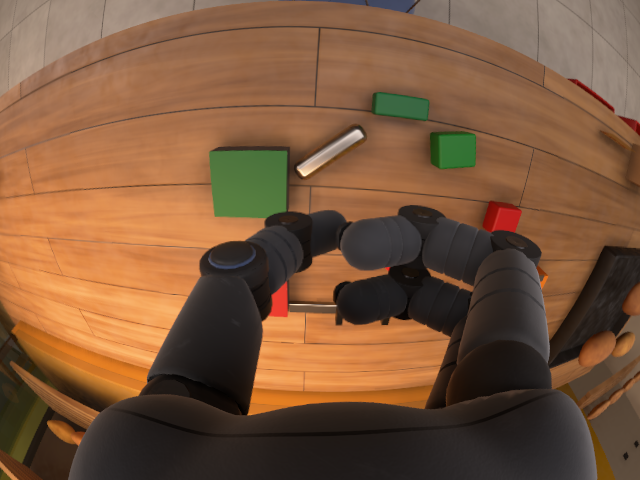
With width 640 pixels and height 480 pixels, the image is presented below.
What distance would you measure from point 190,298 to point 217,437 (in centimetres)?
5.5

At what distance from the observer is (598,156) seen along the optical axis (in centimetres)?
32.0

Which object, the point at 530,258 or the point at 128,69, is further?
the point at 128,69

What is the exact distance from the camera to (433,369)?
0.60m

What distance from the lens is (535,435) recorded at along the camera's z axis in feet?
0.07

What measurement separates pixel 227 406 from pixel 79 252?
0.62 m

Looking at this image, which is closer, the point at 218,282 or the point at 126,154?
the point at 218,282

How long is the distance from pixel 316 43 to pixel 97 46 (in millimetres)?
357

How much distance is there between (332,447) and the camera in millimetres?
24

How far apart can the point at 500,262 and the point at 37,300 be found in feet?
3.59

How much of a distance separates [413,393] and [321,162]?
648 millimetres

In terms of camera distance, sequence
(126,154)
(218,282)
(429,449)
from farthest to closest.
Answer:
(126,154)
(218,282)
(429,449)

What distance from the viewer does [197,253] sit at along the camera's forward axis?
416mm

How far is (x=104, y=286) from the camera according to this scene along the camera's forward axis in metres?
0.46

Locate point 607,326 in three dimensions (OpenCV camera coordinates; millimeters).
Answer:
(1266, 381, 625)

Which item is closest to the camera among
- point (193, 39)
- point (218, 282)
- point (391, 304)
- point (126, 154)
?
point (218, 282)

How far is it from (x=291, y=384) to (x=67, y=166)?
70.4 cm

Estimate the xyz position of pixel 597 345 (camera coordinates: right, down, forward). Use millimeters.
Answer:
(777, 296, 406)

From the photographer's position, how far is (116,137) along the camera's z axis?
31.3 centimetres

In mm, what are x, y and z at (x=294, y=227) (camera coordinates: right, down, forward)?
(-12, -6, 124)

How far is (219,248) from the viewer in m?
0.10

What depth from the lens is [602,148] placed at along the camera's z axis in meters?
0.31

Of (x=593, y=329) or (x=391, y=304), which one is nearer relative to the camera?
(x=391, y=304)
